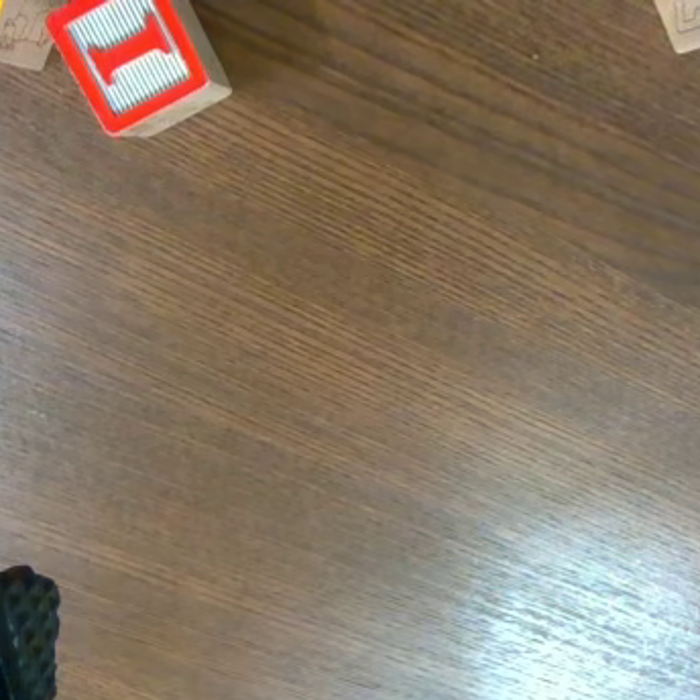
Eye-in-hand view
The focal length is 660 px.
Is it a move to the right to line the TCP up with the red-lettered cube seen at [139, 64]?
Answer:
Nope.
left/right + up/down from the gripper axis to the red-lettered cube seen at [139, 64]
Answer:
Left by 2.3 in, up by 2.7 in.
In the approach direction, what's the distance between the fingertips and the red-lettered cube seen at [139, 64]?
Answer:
4.1 in.
